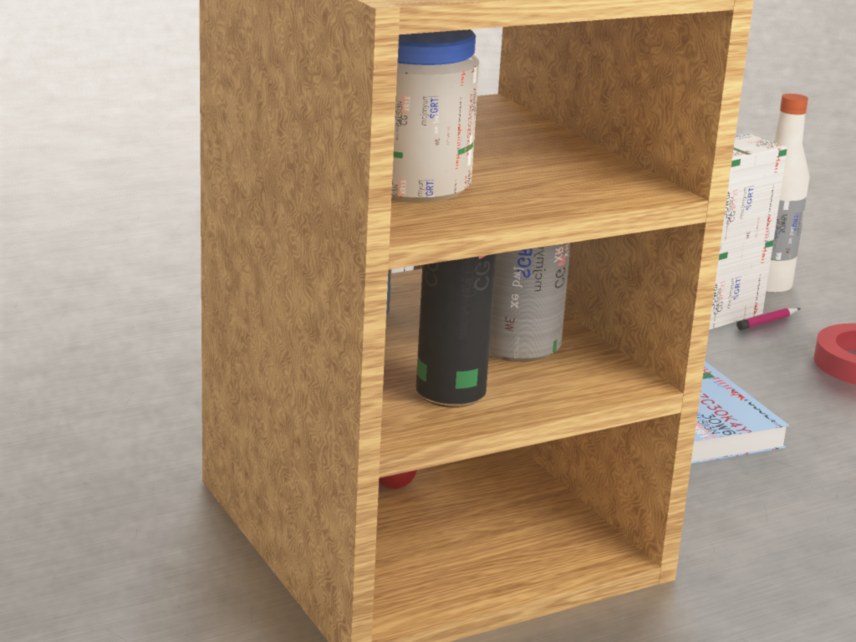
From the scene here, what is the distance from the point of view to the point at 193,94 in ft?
8.270

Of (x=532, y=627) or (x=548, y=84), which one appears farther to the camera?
(x=548, y=84)

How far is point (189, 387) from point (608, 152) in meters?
0.534

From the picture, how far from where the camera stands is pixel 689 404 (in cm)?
121.0

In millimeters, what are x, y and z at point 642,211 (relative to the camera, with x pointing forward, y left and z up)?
(1114, -153, 78)

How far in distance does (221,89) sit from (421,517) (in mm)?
393

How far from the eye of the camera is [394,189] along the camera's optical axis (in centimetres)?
109.5

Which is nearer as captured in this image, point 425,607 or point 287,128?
point 287,128

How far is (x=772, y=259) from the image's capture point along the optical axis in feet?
6.080

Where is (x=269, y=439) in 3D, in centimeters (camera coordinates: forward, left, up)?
(122.2, 12.4, -9.2)

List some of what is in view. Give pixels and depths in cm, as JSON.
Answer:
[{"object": "pen", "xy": [765, 318], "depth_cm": 177.2}]

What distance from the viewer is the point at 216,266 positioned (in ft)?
4.172

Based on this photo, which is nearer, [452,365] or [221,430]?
[452,365]

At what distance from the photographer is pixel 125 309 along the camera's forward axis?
172.2 cm

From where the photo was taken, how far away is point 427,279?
112.8 centimetres

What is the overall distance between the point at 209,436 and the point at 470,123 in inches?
16.12

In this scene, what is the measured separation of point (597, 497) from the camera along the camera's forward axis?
4.379ft

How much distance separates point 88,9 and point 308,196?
2094 millimetres
